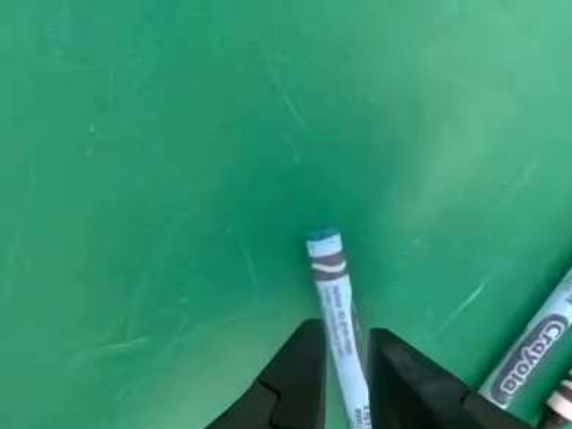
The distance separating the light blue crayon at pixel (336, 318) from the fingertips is eleven millimetres.
